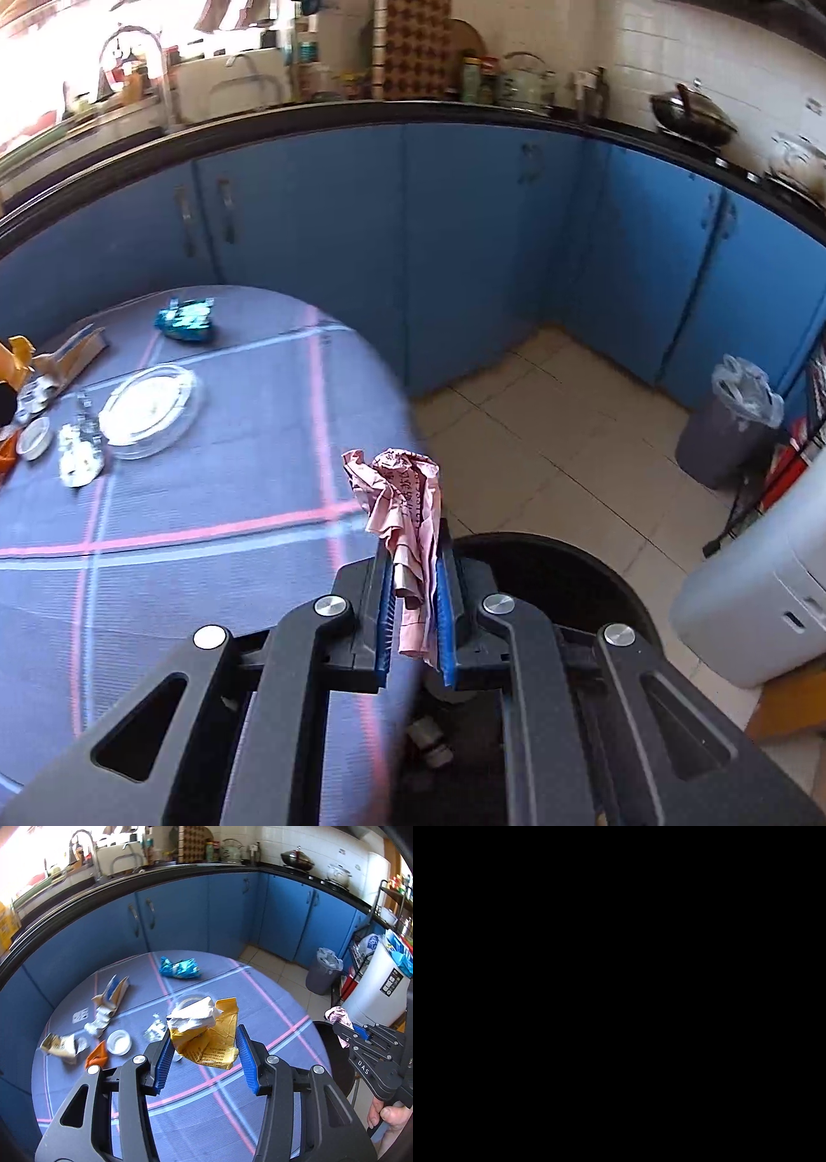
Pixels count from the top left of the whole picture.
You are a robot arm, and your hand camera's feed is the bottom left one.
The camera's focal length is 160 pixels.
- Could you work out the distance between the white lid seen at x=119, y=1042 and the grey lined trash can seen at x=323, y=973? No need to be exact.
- Around 1253 millimeters.
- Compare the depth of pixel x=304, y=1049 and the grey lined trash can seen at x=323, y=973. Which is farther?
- The grey lined trash can seen at x=323, y=973 is more distant.
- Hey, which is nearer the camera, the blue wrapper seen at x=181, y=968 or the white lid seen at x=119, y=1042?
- The white lid is in front.
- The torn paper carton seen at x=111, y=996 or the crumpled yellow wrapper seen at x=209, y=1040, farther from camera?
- The torn paper carton.
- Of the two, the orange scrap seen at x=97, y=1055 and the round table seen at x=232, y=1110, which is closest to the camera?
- The nearer one is the round table.
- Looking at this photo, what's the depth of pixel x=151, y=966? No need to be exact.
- Estimated at 344 millimeters.
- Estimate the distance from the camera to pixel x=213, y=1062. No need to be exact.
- Estimated at 104 millimeters.
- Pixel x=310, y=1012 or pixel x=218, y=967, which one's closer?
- Pixel x=218, y=967, by the look of it.
